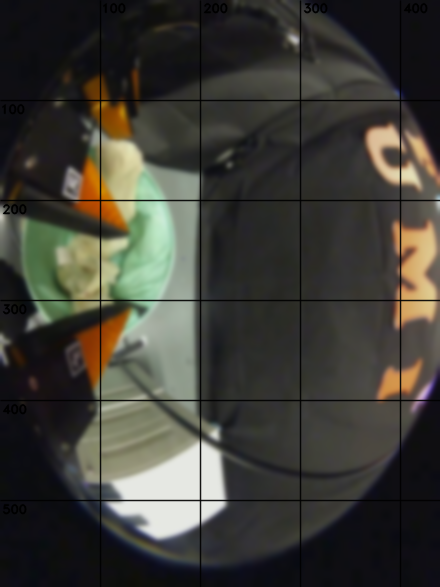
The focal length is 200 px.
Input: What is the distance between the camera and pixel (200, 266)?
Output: 40.1 inches
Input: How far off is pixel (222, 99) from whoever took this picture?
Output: 21.0 inches
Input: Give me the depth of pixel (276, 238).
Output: 28.3 inches
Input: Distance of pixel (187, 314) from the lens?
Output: 40.6 inches
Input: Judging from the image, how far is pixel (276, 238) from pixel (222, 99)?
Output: 27.4 inches
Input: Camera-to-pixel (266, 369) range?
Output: 30.6 inches
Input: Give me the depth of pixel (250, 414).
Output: 33.0 inches
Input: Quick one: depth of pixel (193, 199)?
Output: 40.4 inches
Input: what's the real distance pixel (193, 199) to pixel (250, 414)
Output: 48.2 inches
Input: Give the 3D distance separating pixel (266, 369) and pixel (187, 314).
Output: 21.2 inches
